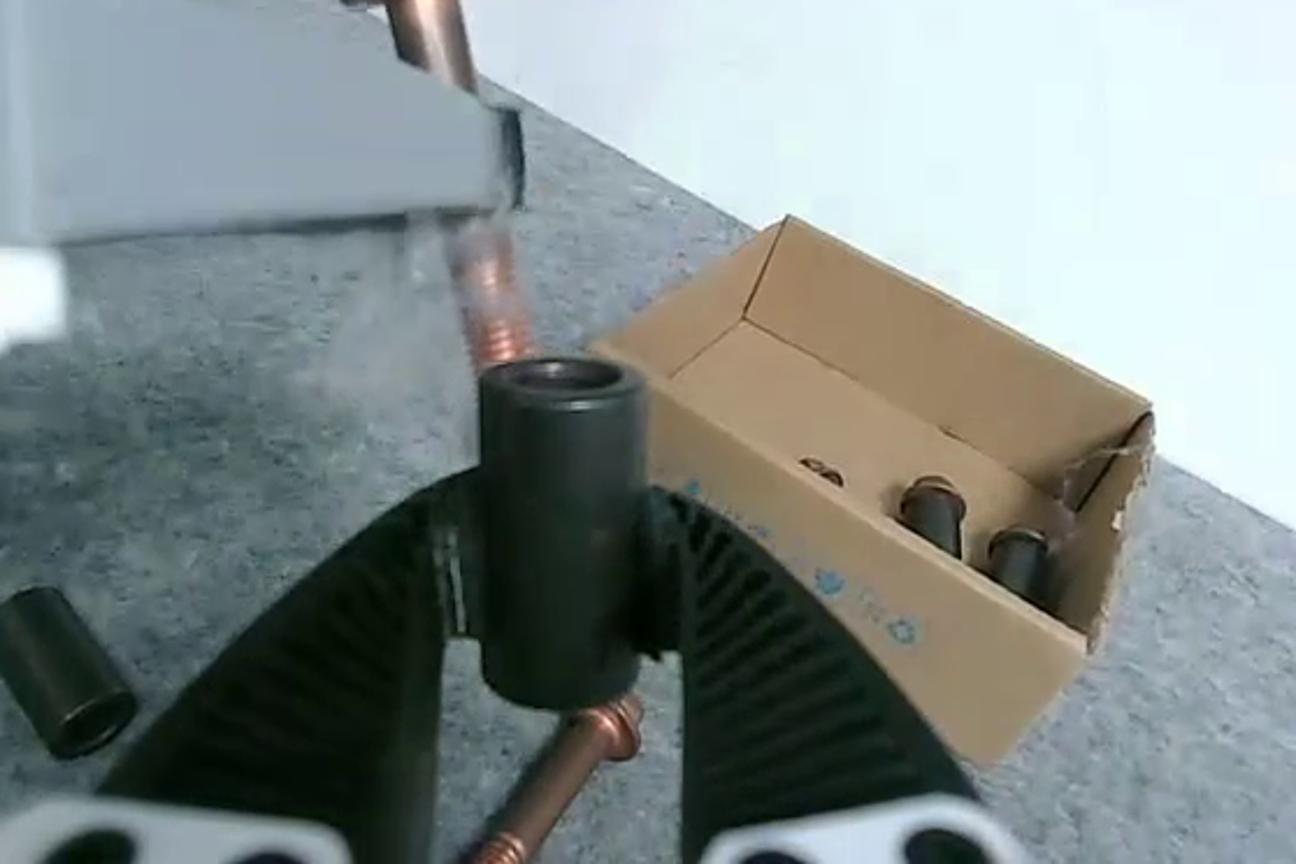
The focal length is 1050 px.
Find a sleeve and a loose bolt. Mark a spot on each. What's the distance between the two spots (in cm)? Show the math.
Sleeve: pixel (556, 526), depth: about 11.0 cm
Loose bolt: pixel (556, 786), depth: about 22.7 cm
Difference in the image plane: about 8.1 cm
Depth difference = 22.7 - 11.0 = 11.7 cm
Straight-line distance = sqrt(difference in the image plane^2 + depth difference^2) = sqrt(8.1^2 + 11.7^2) = 14.2 cm
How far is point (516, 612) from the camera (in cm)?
11.2
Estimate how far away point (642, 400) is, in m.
0.115
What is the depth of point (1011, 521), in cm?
37.0
